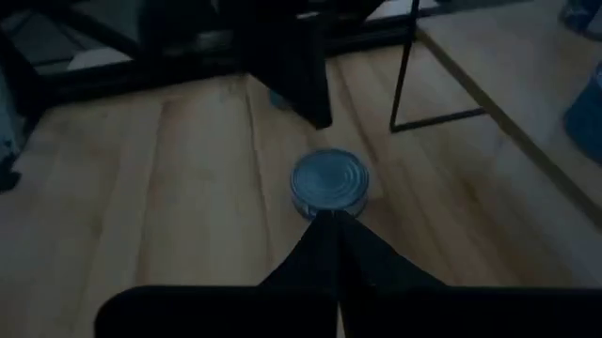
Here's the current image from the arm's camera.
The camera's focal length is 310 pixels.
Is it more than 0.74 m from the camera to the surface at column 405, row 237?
no

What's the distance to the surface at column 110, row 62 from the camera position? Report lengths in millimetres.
551 mm or so.

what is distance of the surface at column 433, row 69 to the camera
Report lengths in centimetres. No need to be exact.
It's about 49 cm away.

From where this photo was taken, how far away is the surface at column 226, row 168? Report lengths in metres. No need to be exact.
0.39 m.

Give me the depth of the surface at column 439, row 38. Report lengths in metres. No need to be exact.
0.27 m.

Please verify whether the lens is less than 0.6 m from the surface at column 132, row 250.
yes

